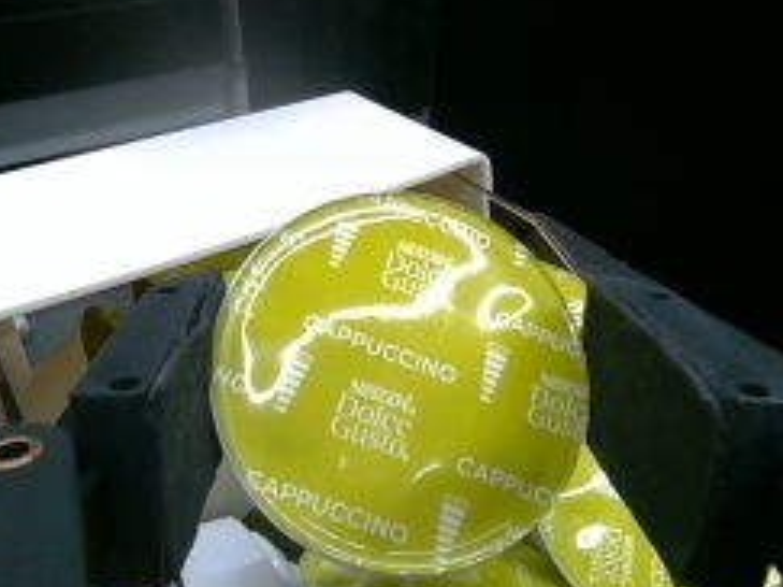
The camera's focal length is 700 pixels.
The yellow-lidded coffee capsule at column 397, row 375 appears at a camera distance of 3.2 inches.
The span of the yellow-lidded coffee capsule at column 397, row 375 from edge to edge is 1.8 inches.
